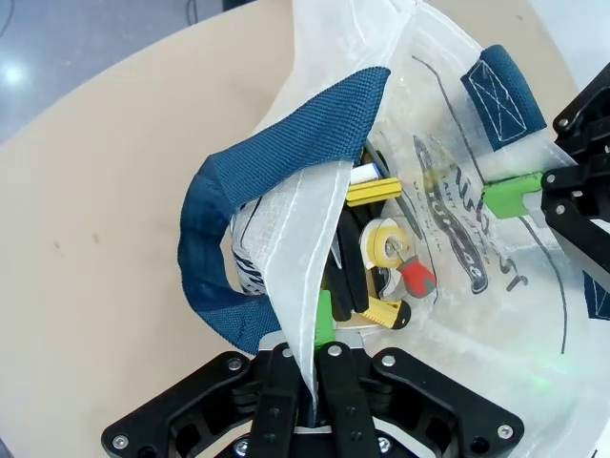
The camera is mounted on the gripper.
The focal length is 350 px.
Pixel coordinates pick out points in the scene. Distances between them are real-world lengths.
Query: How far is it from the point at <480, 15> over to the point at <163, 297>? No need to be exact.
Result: It's about 630 millimeters.
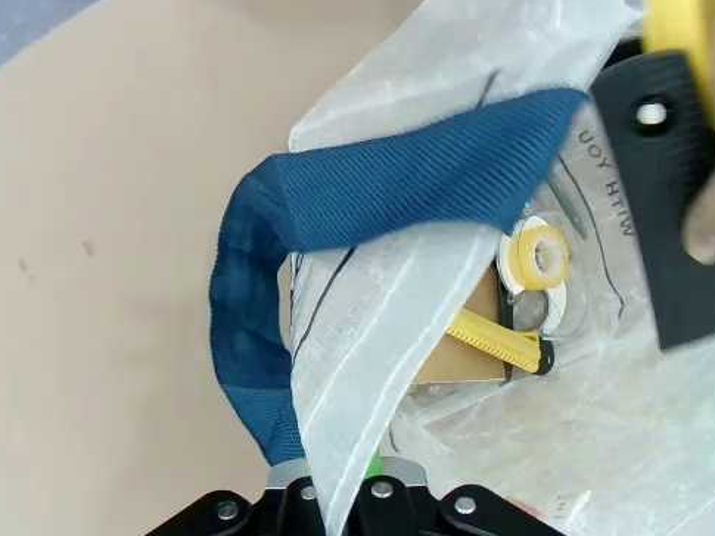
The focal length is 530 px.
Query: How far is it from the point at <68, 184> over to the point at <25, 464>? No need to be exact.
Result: It's about 226 millimeters.
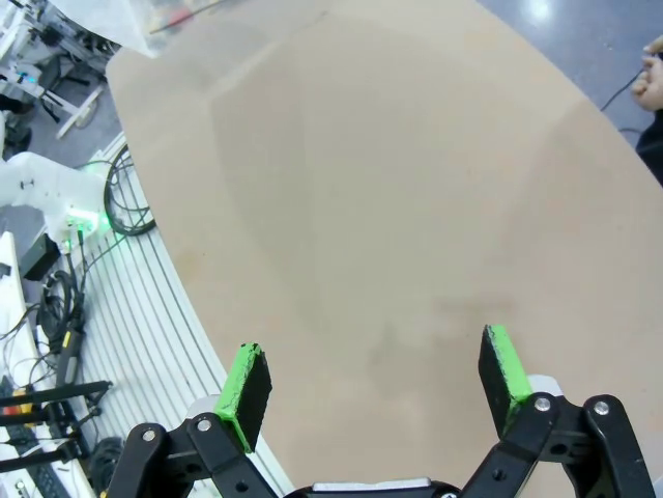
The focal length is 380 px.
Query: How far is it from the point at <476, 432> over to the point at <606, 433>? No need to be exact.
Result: It's about 338 millimeters.
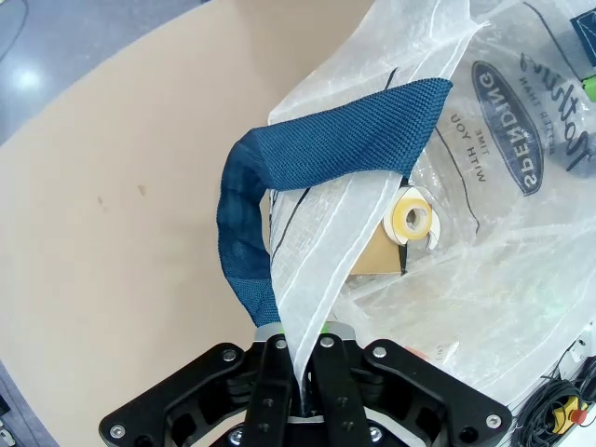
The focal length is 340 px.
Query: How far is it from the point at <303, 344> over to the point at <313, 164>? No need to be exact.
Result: It's about 61 millimeters.
